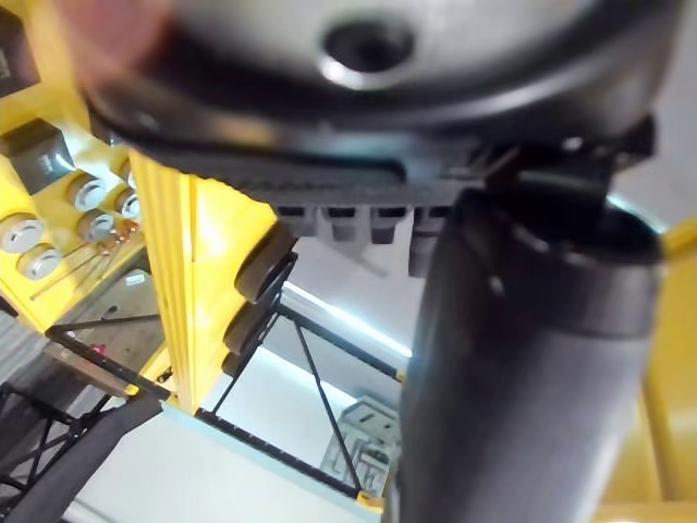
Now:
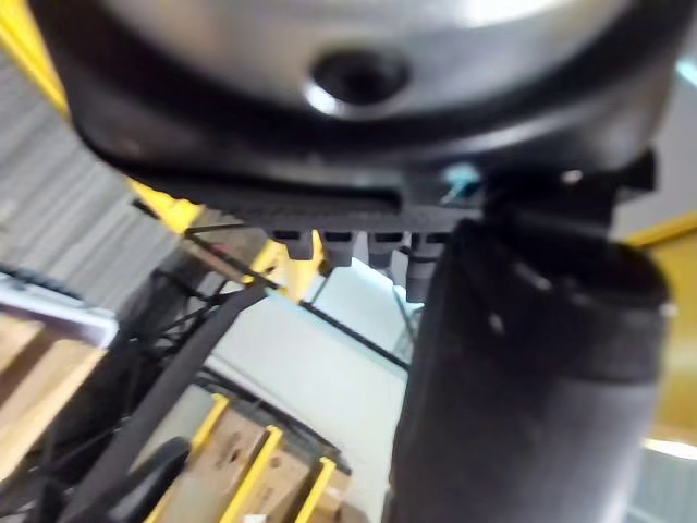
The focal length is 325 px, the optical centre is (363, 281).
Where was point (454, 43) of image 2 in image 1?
moved
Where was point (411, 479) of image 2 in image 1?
on the gripper
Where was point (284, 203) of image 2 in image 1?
on the gripper
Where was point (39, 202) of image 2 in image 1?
out of view
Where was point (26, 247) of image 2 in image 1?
out of view
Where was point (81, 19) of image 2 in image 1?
out of view
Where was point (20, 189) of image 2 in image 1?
out of view
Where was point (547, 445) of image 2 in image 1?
moved
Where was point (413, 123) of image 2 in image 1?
moved
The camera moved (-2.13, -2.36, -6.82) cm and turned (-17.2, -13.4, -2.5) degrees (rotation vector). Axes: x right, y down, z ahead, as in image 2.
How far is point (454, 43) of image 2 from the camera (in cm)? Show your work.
Match in image 1: it moved, so can't triangulate
Depth ~ 3.8 cm
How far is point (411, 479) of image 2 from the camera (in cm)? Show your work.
Match in image 1: it moves with the camera, so can't triangulate
Depth ~ 6.0 cm
